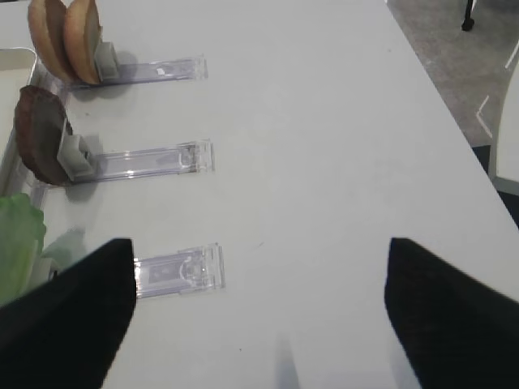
Question: From the wrist camera view, is the lettuce near (18, 235) on the gripper's left side? Reply YES or NO.
Answer: YES

Question: What's the distance from my viewpoint to the lettuce near (18, 235)?
Answer: about 28.9 centimeters

